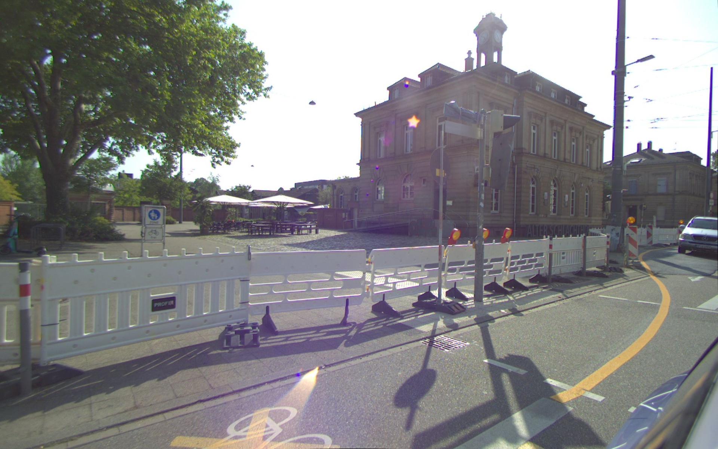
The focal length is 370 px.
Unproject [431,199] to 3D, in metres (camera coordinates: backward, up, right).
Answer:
(-26.74, 1.44, 5.59)

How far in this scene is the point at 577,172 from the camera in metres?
31.5

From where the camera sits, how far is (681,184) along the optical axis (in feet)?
172

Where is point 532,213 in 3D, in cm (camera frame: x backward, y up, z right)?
(-2741, 48, 1315)

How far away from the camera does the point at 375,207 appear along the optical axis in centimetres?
3205

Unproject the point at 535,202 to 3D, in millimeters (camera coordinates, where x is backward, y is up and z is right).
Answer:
(-28187, 1321, 13748)

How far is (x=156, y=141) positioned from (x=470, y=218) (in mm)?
23700

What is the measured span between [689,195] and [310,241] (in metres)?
58.0

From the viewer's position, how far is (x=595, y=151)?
34905 mm

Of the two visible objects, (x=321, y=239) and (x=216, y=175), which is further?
(x=216, y=175)

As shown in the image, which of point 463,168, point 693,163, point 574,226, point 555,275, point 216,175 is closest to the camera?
point 555,275

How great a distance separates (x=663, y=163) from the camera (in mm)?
54098

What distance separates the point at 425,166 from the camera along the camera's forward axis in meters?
27.2

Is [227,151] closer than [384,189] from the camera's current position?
Yes

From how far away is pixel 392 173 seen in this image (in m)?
30.2

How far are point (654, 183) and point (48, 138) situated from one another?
70.4 m

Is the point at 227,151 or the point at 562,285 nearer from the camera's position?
the point at 562,285

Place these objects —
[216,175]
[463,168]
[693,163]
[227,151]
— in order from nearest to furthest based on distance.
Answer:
[463,168]
[227,151]
[693,163]
[216,175]

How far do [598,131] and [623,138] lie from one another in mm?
20701

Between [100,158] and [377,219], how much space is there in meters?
24.4

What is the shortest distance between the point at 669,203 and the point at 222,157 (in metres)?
61.2

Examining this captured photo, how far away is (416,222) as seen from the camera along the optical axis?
25.6 m

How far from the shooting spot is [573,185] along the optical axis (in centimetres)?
3097
